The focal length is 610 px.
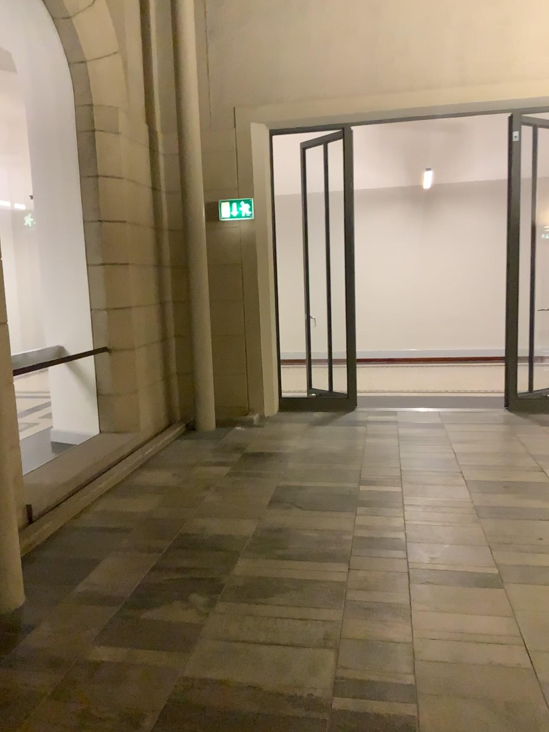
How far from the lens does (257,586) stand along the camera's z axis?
3.02 m

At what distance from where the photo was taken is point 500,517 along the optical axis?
3729mm

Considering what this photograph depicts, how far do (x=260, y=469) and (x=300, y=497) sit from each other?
2.45 feet

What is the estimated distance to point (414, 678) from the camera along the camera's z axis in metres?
2.31

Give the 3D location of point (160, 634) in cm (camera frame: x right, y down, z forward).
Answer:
(-49, 120, 263)

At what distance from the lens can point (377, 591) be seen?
2928 mm

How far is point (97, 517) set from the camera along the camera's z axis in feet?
13.0

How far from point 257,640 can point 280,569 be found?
2.08ft

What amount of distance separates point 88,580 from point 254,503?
1321mm

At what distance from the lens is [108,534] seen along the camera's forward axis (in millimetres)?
3680

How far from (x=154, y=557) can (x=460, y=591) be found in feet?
5.30

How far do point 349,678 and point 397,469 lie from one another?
8.19ft

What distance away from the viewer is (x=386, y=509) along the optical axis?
3936mm

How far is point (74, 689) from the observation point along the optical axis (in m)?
2.31

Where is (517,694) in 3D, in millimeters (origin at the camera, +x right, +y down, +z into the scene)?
(881, 1216, 2199)

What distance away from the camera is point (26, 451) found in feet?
13.5

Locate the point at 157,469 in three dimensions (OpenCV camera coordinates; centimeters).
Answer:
(-95, 91, 499)
